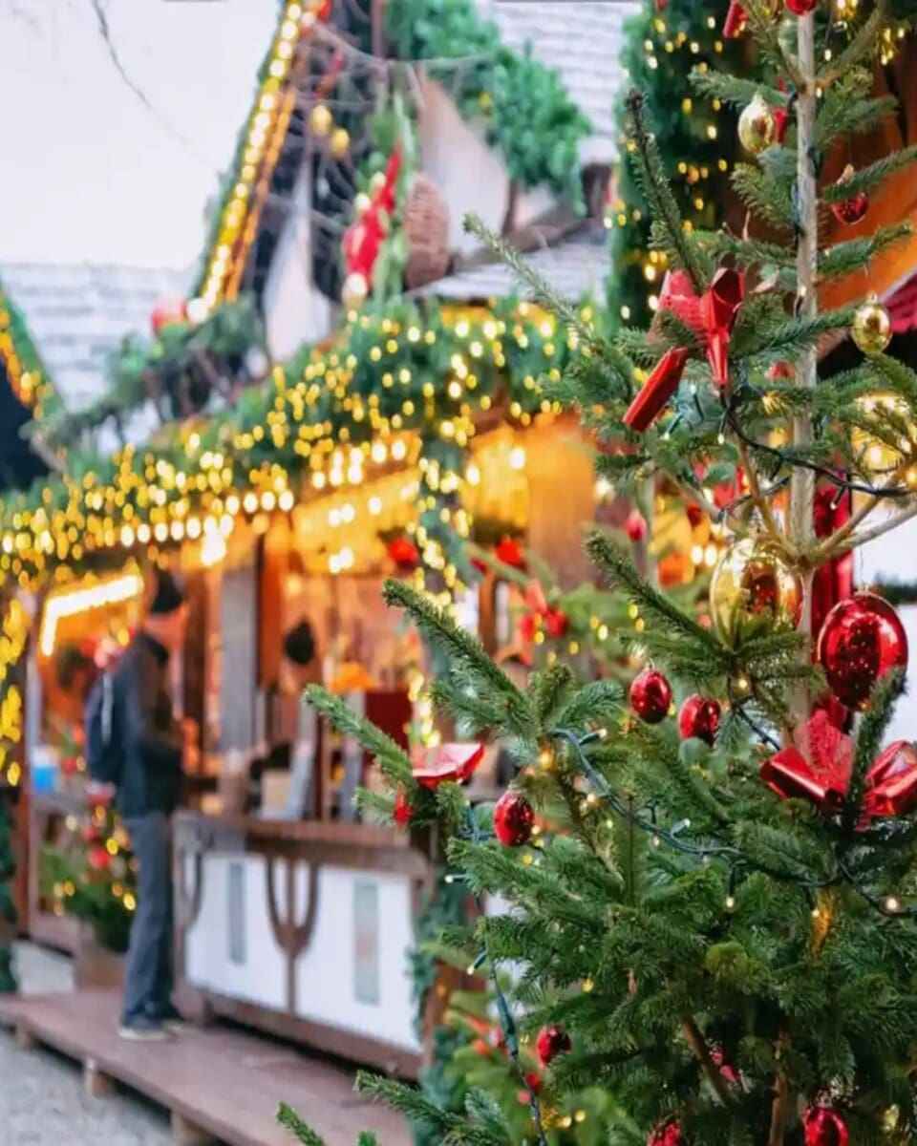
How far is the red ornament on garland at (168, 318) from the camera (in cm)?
1093.0
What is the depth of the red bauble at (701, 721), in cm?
274.4
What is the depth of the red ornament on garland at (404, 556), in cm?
750.8
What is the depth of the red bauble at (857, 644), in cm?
252.0
